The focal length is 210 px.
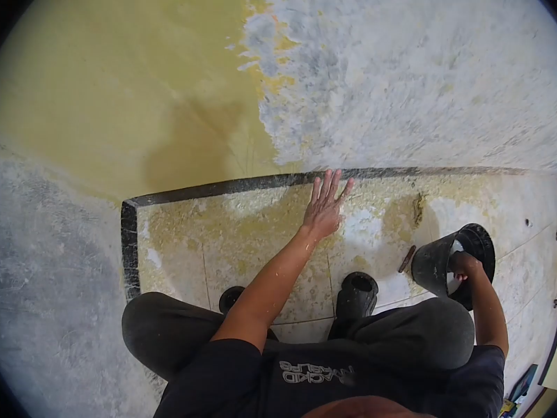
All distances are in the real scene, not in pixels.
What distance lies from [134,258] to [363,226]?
81.6 centimetres

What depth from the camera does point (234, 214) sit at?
2.212 ft

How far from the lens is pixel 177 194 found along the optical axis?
65.2 centimetres

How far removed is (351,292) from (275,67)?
0.57 m

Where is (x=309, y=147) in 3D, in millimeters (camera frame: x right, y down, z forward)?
(67, -132, 443)

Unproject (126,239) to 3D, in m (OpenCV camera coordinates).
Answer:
(-0.546, 0.110, 0.620)

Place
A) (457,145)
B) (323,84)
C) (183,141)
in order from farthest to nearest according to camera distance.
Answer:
(457,145) → (183,141) → (323,84)

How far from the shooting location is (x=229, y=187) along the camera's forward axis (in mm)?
645

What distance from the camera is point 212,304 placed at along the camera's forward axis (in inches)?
24.59

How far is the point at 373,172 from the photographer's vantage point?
1.997 feet

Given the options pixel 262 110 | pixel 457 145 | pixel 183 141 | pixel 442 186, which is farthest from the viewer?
pixel 442 186

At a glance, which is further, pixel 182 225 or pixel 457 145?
pixel 182 225

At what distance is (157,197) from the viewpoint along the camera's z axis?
65.2 centimetres

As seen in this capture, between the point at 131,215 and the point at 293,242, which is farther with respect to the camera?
the point at 131,215

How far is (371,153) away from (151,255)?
30.53 inches

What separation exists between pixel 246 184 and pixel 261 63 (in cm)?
44.0

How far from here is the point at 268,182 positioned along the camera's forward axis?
0.64 m

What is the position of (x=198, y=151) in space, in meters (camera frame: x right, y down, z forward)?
(-0.169, -0.121, 0.415)

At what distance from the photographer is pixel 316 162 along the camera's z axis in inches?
20.74

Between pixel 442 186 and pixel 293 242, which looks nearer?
pixel 293 242

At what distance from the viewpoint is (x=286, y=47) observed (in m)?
0.19

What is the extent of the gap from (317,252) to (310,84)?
49.4 centimetres

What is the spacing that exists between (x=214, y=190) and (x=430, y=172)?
2.462 ft
